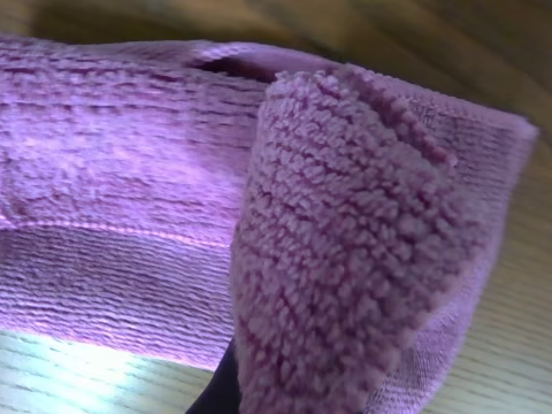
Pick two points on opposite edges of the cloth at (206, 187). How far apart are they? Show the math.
Actual span ≈ 11.0 cm
Opposite edges: (155, 356), (251, 44)
Span in pixels = √((251 − 155)² + (356 − 44)²) = 326 px
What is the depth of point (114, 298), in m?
0.125
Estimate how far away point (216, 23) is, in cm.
12.3
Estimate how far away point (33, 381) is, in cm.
15.2
